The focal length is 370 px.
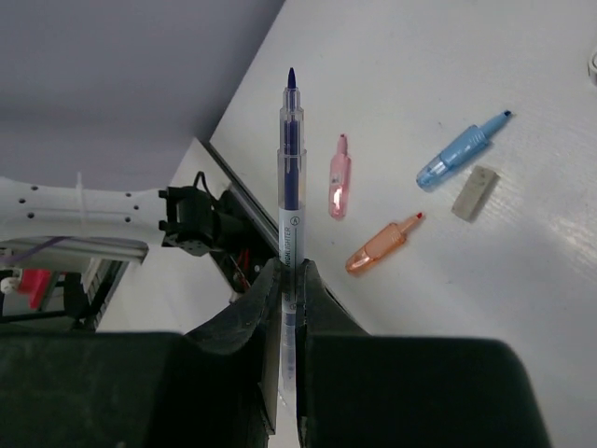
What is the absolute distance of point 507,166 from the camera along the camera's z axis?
35.7cm

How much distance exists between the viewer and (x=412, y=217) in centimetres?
41.0

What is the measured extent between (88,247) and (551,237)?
2.630ft

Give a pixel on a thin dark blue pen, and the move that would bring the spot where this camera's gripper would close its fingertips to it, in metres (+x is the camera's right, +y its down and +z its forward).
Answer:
(291, 178), offset (0.001, -0.034, -0.024)

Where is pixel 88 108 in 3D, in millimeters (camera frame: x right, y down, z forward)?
(-389, -200, 645)

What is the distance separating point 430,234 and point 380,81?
0.729ft

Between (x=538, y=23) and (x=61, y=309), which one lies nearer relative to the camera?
(x=538, y=23)

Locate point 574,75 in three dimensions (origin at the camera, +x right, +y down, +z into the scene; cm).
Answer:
(24.7, -13.5, 33.5)

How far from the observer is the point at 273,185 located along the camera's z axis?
591 mm

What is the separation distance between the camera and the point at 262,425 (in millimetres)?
71

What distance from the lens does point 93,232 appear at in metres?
0.457

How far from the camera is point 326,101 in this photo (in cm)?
54.8

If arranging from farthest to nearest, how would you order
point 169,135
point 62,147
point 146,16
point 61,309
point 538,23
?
point 61,309 → point 169,135 → point 62,147 → point 146,16 → point 538,23

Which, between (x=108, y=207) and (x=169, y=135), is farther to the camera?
(x=169, y=135)

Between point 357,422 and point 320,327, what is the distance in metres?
0.052

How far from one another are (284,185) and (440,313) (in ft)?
1.004

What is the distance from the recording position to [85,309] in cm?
103.4

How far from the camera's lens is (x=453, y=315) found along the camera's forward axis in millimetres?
365
